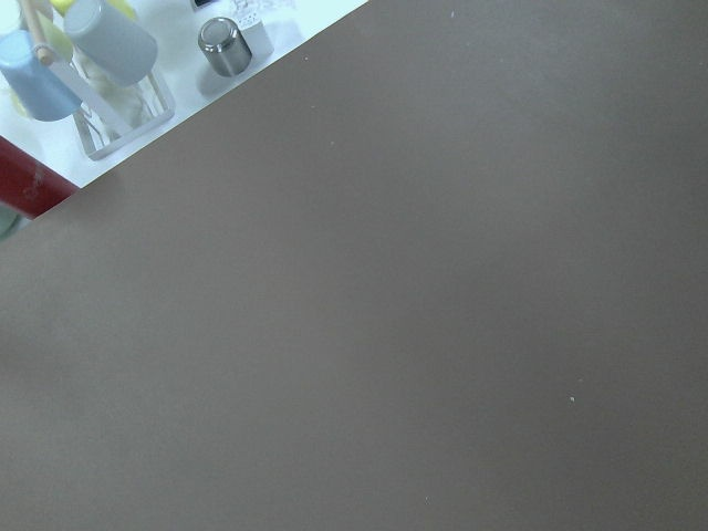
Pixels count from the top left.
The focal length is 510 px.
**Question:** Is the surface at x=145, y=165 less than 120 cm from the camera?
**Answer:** Yep.

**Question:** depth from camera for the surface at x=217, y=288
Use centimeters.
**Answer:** 49.7 cm.

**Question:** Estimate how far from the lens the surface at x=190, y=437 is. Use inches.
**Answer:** 18.0 in.

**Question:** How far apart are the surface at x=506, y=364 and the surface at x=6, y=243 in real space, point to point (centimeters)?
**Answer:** 53.4 cm.

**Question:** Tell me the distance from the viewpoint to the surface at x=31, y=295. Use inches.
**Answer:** 21.0 in.

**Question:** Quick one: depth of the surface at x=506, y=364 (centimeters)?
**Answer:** 42.8 cm.

